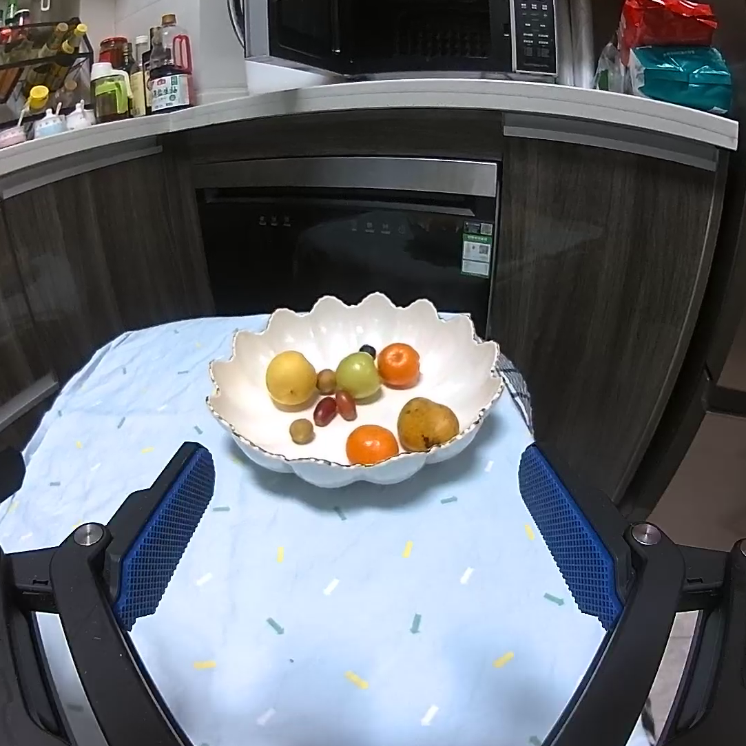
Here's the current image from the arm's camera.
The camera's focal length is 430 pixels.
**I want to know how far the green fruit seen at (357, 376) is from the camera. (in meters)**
Approximately 0.428 meters.

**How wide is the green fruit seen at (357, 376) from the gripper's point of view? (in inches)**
Approximately 1.7 inches.

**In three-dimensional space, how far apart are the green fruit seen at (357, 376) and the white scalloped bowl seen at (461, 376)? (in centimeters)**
Approximately 11.1 centimeters.

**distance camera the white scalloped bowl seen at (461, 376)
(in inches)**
Approximately 17.5 inches.

